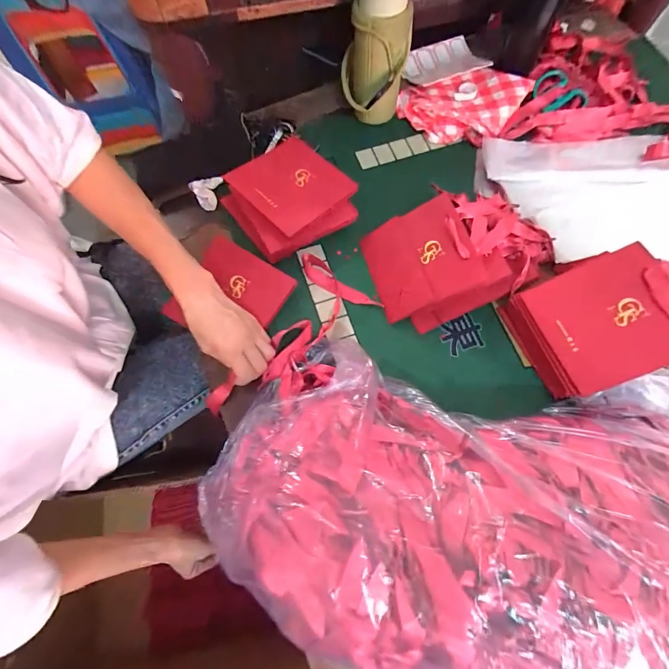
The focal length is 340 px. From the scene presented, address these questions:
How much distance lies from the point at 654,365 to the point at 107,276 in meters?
0.73

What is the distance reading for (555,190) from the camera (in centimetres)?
51.7

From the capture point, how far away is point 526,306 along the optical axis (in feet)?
1.42

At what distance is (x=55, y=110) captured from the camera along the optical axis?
1.086 feet

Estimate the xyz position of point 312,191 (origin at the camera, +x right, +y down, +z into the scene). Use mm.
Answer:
(-32, -208, 492)

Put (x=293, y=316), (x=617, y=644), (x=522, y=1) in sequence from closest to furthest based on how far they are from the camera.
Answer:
(x=617, y=644) < (x=293, y=316) < (x=522, y=1)

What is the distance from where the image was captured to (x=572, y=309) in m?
0.41

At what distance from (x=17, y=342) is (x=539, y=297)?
0.52 m

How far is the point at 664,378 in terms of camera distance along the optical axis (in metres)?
0.39

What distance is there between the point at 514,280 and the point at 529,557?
12.37 inches

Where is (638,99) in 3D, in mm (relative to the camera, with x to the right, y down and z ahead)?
(513, -398, 572)

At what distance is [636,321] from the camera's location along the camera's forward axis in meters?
0.38

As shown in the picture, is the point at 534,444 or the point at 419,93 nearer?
the point at 534,444

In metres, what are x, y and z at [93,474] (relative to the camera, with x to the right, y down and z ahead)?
(-0.345, 0.201, 0.484)

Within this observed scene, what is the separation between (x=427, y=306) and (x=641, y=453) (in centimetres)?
26.2

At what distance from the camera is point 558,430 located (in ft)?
1.13

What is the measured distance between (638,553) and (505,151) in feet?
1.78

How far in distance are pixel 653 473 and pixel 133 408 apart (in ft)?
1.96

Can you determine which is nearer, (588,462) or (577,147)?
(588,462)

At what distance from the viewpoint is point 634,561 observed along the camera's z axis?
0.847 feet

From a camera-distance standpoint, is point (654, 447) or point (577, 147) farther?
point (577, 147)

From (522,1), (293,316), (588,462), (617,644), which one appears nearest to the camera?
(617,644)

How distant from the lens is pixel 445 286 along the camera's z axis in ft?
1.46
